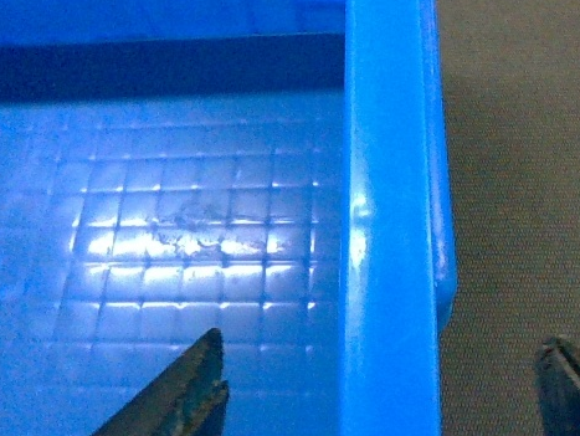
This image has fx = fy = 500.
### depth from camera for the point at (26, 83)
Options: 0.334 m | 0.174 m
0.334 m

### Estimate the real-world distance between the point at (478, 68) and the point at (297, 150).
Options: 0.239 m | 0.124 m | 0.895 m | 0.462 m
0.124 m

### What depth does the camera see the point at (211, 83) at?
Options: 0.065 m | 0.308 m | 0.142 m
0.308 m

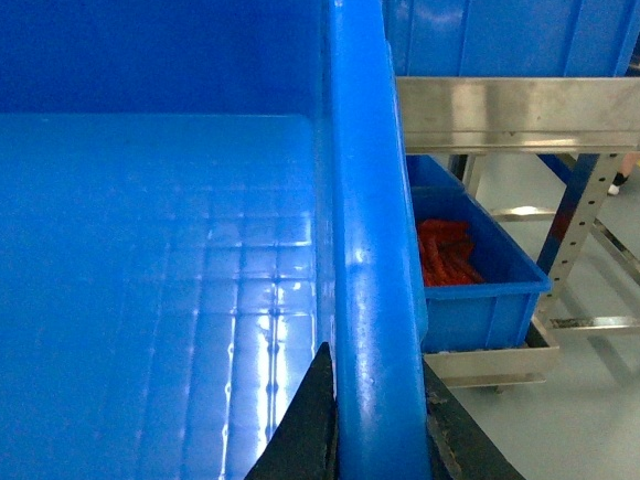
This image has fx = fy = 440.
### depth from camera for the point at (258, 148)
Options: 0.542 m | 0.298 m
0.298 m

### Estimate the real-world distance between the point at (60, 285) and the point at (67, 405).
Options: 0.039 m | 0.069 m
0.069 m

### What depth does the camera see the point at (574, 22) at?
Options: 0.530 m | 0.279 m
0.530 m

